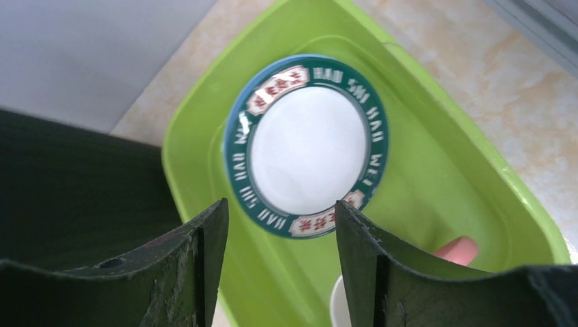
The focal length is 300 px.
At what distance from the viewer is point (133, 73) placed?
485mm

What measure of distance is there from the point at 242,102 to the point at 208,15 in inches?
7.60

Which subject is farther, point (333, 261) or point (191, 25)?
point (191, 25)

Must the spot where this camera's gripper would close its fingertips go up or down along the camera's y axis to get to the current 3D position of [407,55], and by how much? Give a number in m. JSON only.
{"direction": "up", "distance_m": 0.109}

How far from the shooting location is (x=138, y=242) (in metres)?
0.326

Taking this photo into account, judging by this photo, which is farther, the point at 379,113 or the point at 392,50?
the point at 379,113

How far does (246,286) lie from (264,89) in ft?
0.760

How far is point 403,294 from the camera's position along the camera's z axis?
6.4 centimetres

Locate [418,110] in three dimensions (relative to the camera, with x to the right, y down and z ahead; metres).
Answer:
(0.127, -0.054, 0.287)

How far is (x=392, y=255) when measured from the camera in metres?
0.079

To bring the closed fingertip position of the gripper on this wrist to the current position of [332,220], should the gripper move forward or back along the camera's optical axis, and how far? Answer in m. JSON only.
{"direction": "forward", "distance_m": 0.151}

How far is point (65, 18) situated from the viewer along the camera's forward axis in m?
0.371

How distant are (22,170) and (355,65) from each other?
0.328 meters

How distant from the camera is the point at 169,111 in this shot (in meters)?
0.482

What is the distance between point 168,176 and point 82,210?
0.317 ft

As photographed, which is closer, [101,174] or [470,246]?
[470,246]

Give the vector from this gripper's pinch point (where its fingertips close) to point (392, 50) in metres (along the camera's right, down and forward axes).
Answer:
(0.089, -0.115, 0.093)

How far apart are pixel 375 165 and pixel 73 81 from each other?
460 millimetres

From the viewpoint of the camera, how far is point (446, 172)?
283 millimetres

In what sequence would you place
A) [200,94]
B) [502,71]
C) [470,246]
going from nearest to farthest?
[470,246] → [502,71] → [200,94]

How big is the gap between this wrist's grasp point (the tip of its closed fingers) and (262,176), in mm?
216

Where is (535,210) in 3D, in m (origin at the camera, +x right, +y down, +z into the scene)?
(0.159, 0.029, 0.188)

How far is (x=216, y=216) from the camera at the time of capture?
0.393ft

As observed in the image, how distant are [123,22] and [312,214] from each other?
0.374m

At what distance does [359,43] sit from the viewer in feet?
1.007

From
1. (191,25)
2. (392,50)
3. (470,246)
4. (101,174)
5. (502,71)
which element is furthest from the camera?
(191,25)

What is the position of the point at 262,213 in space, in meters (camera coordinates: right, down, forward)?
(-0.030, 0.055, 0.340)
